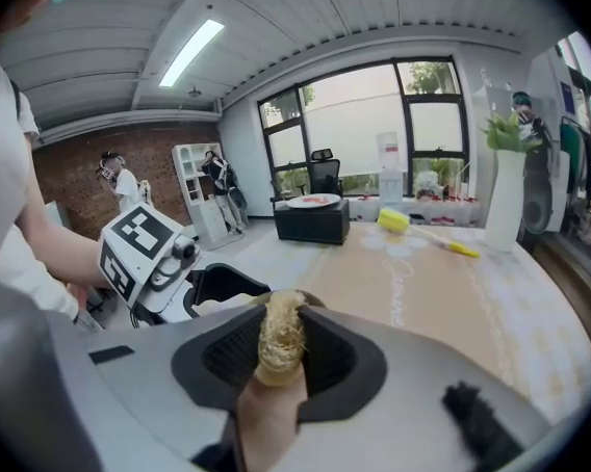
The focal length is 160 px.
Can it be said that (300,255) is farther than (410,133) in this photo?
No

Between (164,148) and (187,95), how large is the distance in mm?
1089

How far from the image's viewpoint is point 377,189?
2.372m

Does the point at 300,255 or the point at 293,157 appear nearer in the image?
the point at 300,255

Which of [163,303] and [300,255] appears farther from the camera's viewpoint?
[300,255]

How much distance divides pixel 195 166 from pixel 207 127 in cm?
114.2

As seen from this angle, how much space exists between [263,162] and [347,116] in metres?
1.755

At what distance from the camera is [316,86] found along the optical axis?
200.3 cm

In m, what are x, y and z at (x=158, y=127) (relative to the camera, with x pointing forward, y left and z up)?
(1.907, 2.502, 1.997)

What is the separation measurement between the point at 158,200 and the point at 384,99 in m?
4.045

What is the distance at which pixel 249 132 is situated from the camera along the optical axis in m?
2.681

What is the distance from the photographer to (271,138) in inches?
112.27

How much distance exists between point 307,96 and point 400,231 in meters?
2.962

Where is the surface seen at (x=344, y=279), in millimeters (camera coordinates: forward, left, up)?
(290, -94, -82)

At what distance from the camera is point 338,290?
0.265 meters

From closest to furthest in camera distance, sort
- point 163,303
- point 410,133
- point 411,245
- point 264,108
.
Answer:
point 163,303
point 411,245
point 410,133
point 264,108

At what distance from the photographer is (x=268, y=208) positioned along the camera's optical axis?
10.826 ft

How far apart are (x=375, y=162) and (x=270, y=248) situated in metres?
2.502

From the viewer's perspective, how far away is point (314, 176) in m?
2.434

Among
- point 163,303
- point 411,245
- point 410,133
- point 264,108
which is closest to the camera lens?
point 163,303

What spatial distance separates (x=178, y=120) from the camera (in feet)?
6.878

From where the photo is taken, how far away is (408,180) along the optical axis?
6.778 ft

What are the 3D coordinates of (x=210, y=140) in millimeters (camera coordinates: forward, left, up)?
(2860, 1872, 2121)
